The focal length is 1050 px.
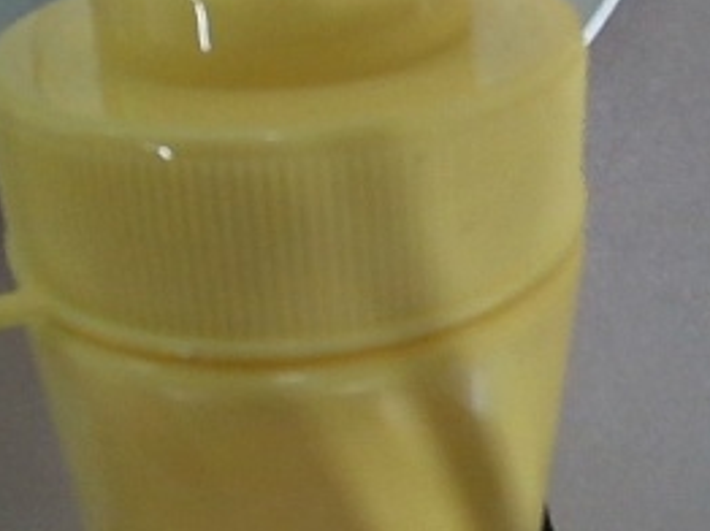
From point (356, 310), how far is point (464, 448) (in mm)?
20

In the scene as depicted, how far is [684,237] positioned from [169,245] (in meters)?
0.204

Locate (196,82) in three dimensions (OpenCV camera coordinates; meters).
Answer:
(-0.013, -0.015, 0.087)

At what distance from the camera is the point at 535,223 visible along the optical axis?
0.810 feet

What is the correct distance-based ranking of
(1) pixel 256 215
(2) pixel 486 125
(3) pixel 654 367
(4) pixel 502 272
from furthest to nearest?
(3) pixel 654 367 > (4) pixel 502 272 > (2) pixel 486 125 > (1) pixel 256 215

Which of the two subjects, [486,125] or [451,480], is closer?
[451,480]

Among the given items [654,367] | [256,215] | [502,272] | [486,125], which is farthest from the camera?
[654,367]

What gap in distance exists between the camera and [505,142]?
0.232m

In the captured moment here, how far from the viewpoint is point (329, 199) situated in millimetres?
81

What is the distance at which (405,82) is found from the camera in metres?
0.086

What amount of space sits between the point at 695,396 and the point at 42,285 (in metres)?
0.216

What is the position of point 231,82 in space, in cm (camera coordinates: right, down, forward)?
(-1.0, -1.5, 8.6)

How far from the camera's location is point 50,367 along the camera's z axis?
0.316 ft

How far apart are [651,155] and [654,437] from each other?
0.073 metres

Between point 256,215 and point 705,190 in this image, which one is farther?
point 705,190

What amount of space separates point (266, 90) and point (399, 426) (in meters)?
0.031

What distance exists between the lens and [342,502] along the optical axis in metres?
0.097

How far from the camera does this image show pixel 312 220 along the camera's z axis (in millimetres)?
82

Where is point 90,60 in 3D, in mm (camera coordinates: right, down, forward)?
(-23, -18, 92)

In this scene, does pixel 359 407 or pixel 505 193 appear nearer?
pixel 359 407

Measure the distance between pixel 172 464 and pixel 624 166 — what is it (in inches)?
7.43

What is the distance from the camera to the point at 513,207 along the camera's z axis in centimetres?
24.0

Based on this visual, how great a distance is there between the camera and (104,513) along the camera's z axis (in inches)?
4.09
